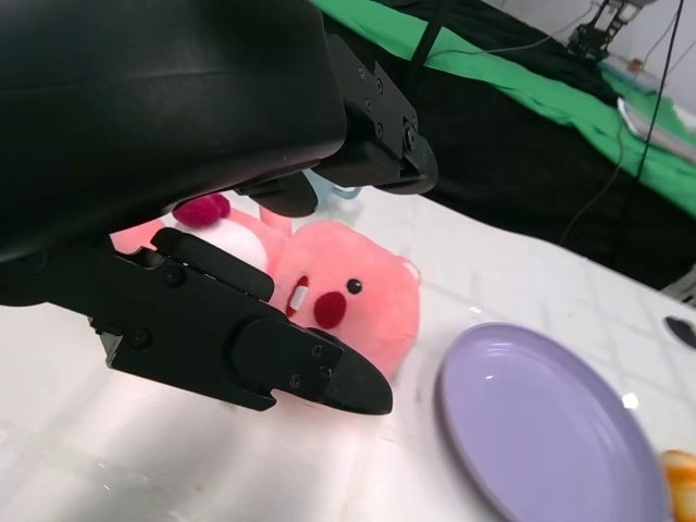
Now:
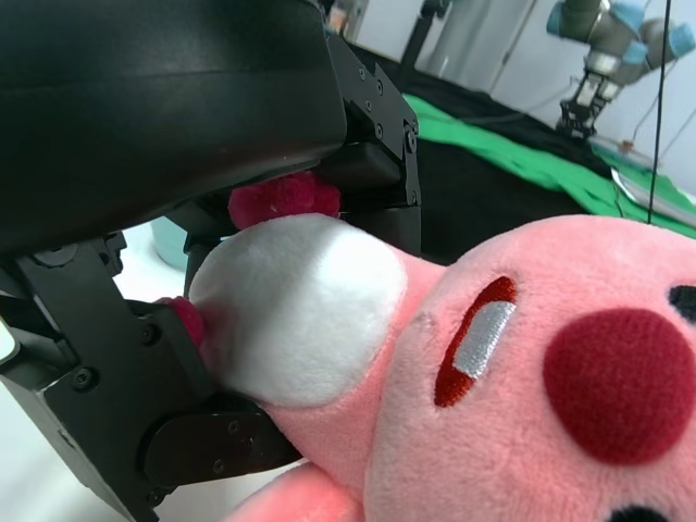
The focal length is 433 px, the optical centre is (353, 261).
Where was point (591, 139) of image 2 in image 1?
[602, 61]
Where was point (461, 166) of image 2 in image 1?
[486, 102]
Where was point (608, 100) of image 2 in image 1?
[625, 22]
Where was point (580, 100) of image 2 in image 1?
[598, 25]
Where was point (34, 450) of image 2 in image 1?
hidden
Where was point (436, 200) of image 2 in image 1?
[461, 132]
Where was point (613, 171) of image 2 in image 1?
[620, 100]
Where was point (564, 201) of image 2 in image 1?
[574, 137]
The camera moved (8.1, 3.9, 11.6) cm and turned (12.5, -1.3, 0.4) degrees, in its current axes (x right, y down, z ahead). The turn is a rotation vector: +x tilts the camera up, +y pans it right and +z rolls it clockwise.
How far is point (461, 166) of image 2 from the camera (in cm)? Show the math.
Match in image 1: (486, 102)
Lens distortion: small
With the camera's turn undone = (486, 102) rotated by (-12.5, 1.3, -0.4) degrees = (489, 201)
Disparity in y = 201 - 166 = 35 px
Pixels from centre = 201 - 261 = -60 px
Depth = (focal length · move down - pixels from centre · move ahead) / disparity = (433 · 3.9 - (-60) · 11.6) / 35 = (1688.7 - (-696)) / 35 = 2384.7 / 35 = 68.1 cm
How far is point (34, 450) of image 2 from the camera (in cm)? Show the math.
Match in image 1: hidden, so can't triangulate
Estimated depth ≈ 20.0 cm
